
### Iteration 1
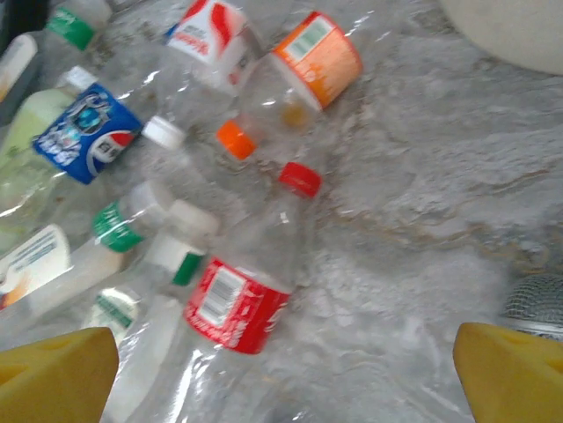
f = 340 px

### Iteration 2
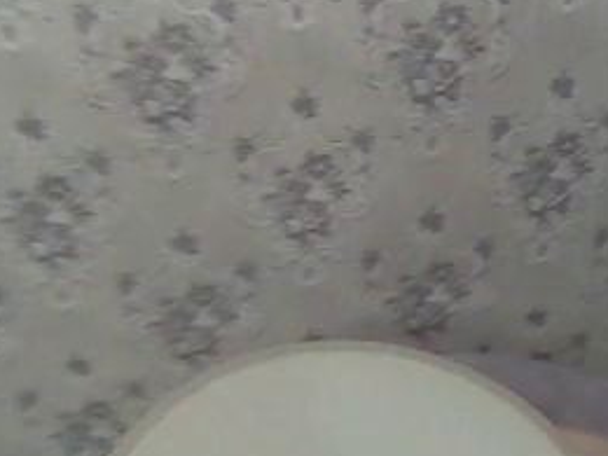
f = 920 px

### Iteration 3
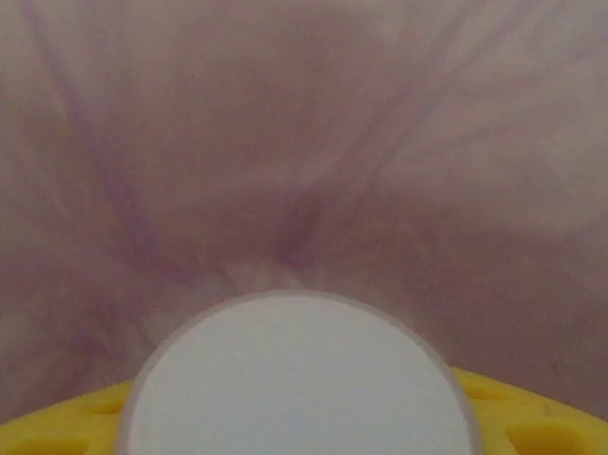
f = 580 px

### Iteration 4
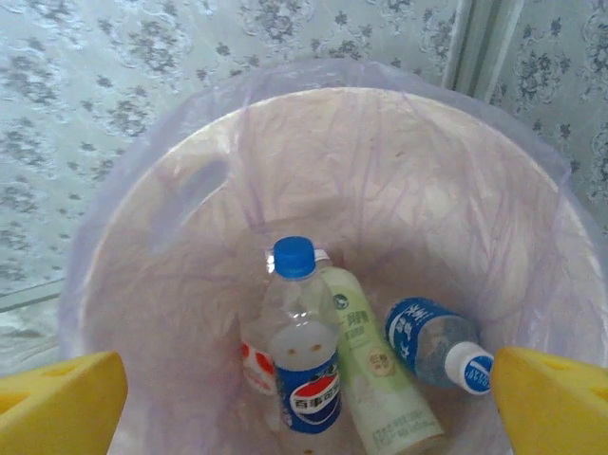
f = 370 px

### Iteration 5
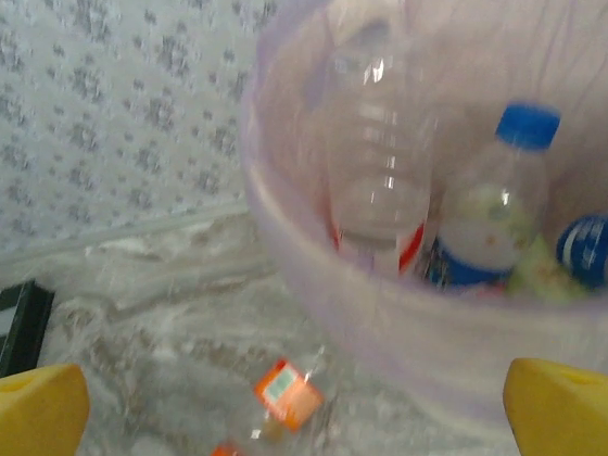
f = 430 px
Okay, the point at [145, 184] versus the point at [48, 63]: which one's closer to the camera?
point at [48, 63]
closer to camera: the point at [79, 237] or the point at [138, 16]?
point at [138, 16]
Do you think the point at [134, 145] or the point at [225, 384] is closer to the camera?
point at [225, 384]
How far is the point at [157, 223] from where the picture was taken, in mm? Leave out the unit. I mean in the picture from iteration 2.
417
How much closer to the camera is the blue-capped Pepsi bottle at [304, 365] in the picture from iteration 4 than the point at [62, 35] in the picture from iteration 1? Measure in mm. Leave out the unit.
122
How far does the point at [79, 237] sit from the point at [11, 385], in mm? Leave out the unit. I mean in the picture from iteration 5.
693
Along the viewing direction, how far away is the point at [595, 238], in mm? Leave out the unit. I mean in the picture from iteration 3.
162
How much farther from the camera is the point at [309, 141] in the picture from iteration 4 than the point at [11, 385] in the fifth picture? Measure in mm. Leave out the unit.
220
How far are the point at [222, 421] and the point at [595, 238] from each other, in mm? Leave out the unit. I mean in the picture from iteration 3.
135
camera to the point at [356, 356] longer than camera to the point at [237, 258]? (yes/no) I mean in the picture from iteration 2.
No
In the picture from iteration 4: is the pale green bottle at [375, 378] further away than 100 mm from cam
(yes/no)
Yes
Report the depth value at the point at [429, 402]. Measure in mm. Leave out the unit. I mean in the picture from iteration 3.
65
